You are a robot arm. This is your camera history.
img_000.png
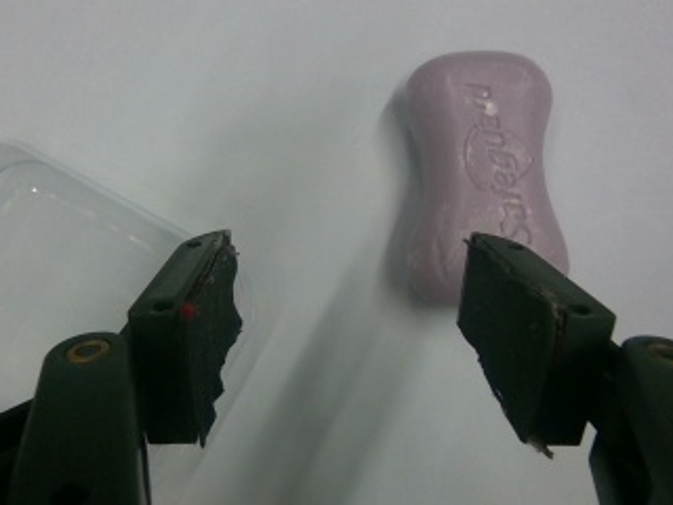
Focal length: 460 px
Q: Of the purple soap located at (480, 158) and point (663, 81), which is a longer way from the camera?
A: point (663, 81)
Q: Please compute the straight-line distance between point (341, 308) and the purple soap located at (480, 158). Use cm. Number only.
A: 7.0
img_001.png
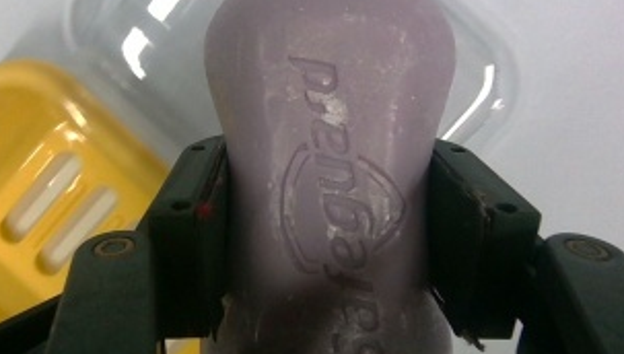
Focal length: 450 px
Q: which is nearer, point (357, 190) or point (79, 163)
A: point (357, 190)
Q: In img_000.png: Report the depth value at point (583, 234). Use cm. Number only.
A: 17.3
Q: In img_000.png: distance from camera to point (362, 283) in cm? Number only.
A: 17.1
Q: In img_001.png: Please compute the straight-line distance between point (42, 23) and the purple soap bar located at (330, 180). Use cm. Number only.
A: 13.8
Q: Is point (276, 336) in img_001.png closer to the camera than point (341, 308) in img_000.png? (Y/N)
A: Y
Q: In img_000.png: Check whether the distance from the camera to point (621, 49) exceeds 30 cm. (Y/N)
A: N
